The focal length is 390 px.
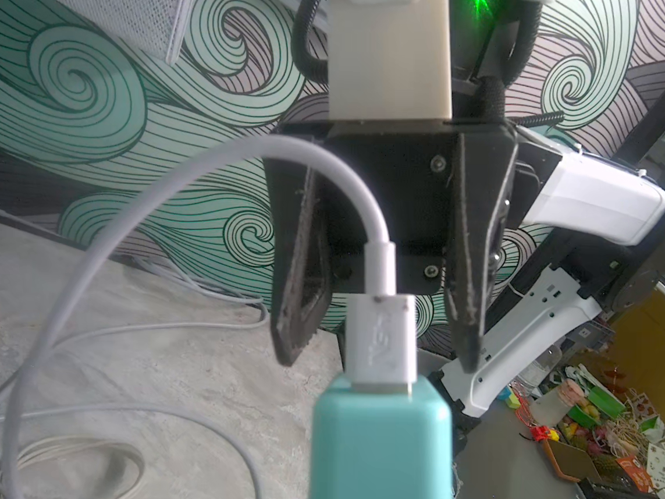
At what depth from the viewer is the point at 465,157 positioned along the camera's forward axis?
136 millimetres

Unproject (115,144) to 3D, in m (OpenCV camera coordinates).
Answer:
(-0.304, -0.135, 0.612)

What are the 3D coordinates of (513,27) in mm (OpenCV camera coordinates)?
(100, -112, 218)

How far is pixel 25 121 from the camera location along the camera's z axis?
589mm

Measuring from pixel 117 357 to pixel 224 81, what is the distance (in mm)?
370

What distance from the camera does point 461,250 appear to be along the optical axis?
0.115 meters

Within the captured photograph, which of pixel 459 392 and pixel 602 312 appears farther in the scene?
pixel 459 392

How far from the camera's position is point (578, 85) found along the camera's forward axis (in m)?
0.629

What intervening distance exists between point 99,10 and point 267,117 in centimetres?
21.6

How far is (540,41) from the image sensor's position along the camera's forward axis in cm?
59.8

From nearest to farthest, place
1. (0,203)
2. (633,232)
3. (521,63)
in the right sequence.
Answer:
(521,63) → (633,232) → (0,203)

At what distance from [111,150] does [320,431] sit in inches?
25.50

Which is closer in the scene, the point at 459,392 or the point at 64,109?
the point at 459,392

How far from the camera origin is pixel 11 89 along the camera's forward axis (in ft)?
1.881

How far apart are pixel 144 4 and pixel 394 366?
530 mm

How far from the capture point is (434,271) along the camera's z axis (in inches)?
6.74

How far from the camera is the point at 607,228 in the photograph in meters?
0.338
